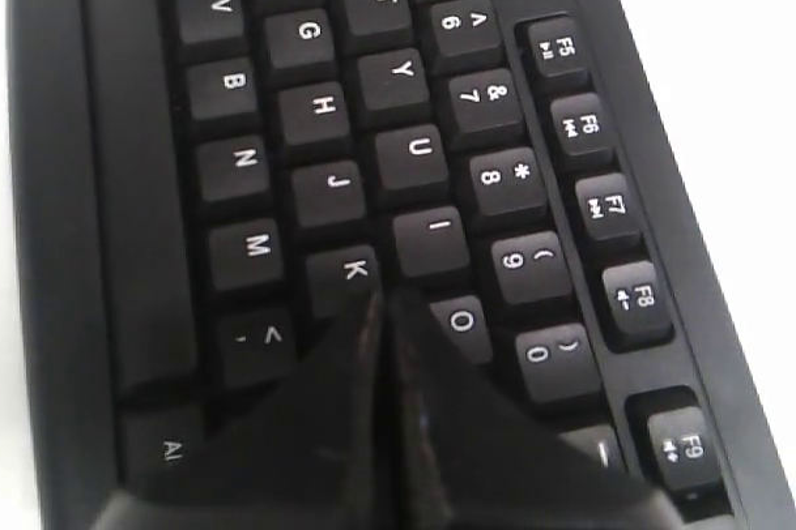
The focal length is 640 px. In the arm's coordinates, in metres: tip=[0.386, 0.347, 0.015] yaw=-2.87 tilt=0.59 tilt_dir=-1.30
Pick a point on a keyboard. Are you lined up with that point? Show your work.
Keyboard: at (288, 125)
Spot straight below the gripper: (383, 368)
Offset right in the picture ≈ -0.021 m
Offset up in the picture ≈ 0.052 m
Picture right, in the arm's axes = (cos(yaw), sin(yaw)) = (cos(-2.87), sin(-2.87)) = (-0.963, -0.268)
Picture up, in the arm's axes = (-sin(yaw), cos(yaw)) = (0.268, -0.963)
Move = offset right · picture right + offset up · picture up = -0.021 · (-0.963, -0.268) + 0.052 · (0.268, -0.963) = (0.034, -0.044) m
New position = tip + move = (0.386, 0.347) + (0.034, -0.044) = (0.420, 0.303) m
Distance to move = √(0.034² + (-0.044)²) = 0.056 m
Lined up (within 0.02 m)? 0.056 ≥ 0.02, so no
